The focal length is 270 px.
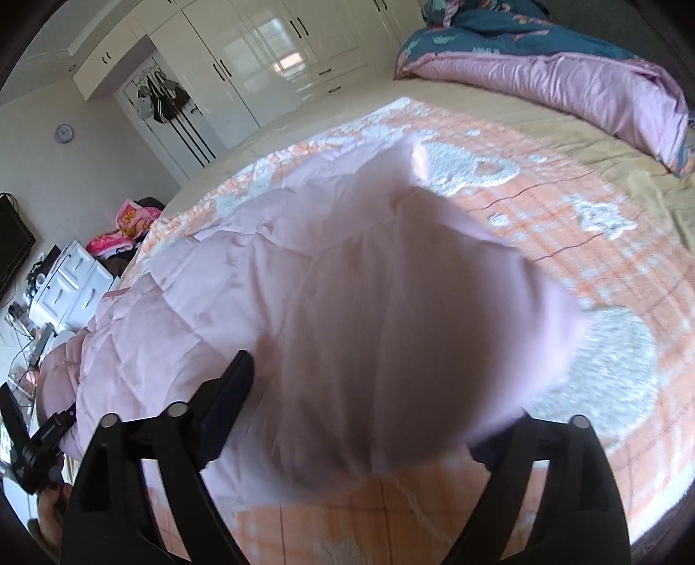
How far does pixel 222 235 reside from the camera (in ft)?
0.601

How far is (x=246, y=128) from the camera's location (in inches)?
83.54

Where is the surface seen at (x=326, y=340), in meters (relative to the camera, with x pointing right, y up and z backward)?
(-0.007, -0.021, -0.101)

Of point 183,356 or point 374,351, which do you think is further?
point 183,356

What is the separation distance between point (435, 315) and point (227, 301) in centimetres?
11.1

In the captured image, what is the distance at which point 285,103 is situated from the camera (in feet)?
6.636

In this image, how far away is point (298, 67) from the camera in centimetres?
179.0

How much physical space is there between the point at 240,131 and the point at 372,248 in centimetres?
269.0

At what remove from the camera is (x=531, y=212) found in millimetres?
186

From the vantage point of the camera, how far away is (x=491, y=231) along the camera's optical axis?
0.195 metres

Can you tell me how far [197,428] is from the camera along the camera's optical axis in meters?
0.060

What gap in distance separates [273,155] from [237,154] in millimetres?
633

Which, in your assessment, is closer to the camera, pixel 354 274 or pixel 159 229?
pixel 354 274

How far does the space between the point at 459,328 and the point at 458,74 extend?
810 mm

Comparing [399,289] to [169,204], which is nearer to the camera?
[399,289]

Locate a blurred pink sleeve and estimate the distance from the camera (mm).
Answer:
[413, 304], 94 mm

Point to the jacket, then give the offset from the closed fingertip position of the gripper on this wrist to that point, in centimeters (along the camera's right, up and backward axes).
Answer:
(196, 283), offset (-10.3, 3.8, -3.2)

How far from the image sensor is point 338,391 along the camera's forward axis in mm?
90

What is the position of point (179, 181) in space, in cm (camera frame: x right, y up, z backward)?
(-216.3, 134.3, -278.6)
